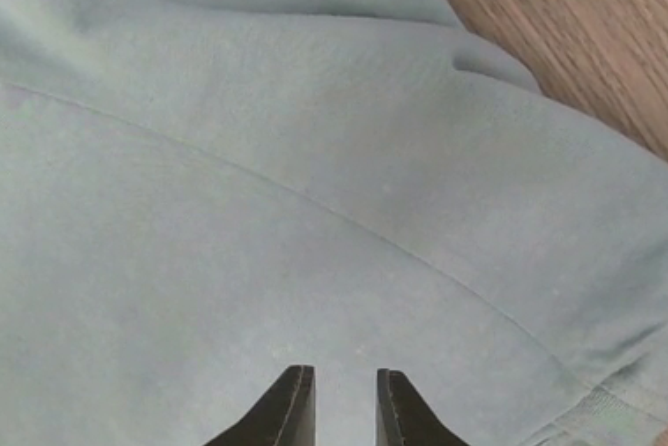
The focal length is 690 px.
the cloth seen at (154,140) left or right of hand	Left.
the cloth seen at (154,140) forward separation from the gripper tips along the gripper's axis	8.8 cm.
